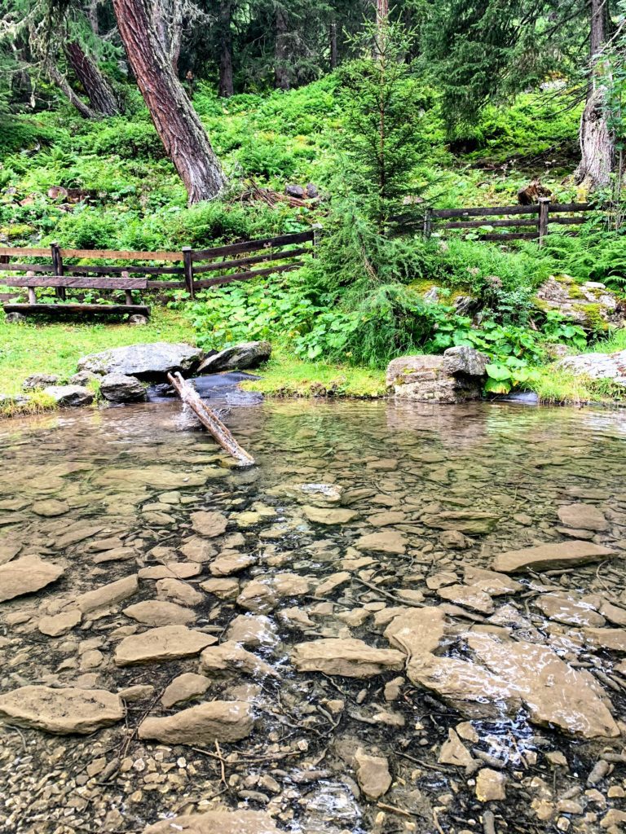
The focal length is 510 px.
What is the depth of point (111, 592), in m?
2.799
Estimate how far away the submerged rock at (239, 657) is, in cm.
228.7
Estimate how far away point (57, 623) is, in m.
2.574
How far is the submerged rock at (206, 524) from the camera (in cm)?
368.6
